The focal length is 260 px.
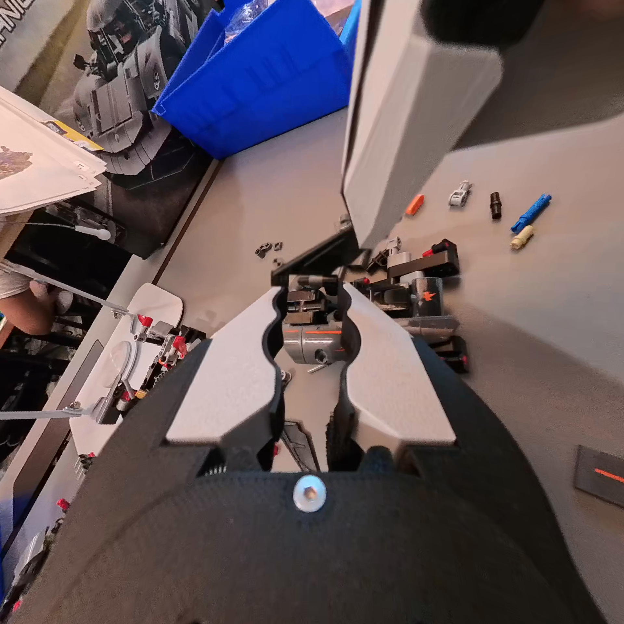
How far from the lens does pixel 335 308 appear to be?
14.4cm

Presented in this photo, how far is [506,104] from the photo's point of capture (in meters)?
0.05

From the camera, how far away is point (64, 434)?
0.38 meters

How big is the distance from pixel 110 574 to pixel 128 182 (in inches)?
18.70

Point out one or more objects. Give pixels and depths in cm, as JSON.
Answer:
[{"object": "grey sub-assembly", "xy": [398, 290], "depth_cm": 14.3}, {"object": "blue bin", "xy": [256, 91], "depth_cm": 29.3}]

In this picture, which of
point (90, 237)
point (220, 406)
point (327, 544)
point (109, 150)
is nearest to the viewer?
point (327, 544)

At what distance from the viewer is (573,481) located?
0.10m

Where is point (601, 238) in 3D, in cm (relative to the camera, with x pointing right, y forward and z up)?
(13.7, 12.4, 3.5)

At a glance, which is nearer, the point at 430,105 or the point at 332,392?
the point at 430,105

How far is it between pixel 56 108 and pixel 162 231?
0.567 ft

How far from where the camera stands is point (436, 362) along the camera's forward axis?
83mm

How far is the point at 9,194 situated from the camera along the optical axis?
215 mm

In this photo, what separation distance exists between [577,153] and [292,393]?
219 millimetres

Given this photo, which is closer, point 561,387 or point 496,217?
point 561,387

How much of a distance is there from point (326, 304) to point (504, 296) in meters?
0.09

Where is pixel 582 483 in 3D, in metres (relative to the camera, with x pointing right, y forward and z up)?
(0.102, 0.098, -0.064)

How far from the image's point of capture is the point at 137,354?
1.100 feet

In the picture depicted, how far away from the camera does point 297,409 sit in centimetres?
18.1
